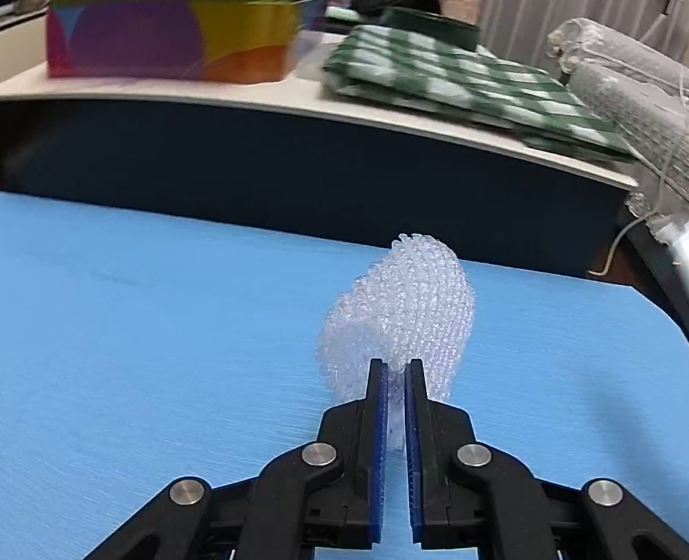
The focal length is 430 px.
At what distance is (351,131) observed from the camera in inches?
10.73

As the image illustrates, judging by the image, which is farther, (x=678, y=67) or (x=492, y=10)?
(x=492, y=10)

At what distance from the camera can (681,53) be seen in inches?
59.34

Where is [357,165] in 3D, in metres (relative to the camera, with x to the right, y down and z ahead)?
(0.008, -0.079, 0.288)

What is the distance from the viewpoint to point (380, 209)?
1.007 ft

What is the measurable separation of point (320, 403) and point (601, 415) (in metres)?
0.176

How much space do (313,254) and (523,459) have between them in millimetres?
198

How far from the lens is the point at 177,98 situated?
0.265 metres

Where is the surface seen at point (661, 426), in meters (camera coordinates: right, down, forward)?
(0.211, 0.104, 0.218)

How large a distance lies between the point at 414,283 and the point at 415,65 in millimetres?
285

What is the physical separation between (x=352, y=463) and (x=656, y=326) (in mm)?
348

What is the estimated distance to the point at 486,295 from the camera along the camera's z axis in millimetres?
299

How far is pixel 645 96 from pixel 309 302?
4.143 feet

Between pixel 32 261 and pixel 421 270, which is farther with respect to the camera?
pixel 32 261

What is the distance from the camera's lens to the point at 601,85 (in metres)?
1.112

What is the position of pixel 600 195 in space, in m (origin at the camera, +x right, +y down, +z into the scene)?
(0.196, -0.065, 0.281)

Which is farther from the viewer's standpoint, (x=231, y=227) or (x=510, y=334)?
(x=231, y=227)

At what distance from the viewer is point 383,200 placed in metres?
0.302

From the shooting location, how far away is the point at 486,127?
28.6 cm

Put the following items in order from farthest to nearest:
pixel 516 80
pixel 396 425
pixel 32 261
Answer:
pixel 516 80, pixel 32 261, pixel 396 425

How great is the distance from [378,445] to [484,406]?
16.6 centimetres

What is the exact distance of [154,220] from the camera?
0.315 metres

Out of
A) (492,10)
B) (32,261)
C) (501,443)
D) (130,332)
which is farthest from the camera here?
(492,10)
